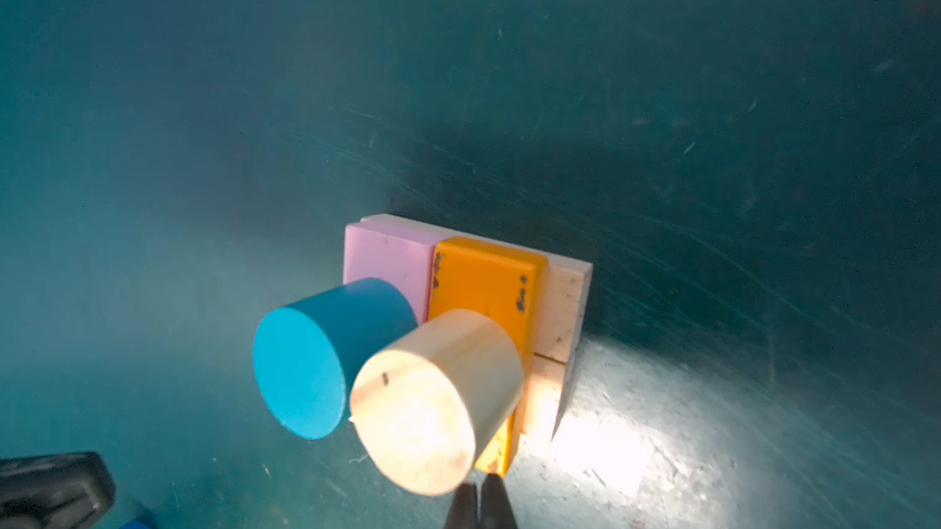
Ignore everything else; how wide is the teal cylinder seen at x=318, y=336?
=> Close to 2.3 cm.
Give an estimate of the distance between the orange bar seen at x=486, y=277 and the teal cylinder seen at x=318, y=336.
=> Around 4.2 cm, point to point.
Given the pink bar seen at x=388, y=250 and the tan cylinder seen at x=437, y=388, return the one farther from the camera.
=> The pink bar, it's more distant.
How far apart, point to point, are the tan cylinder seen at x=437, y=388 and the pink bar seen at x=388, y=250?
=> Approximately 4.8 cm.
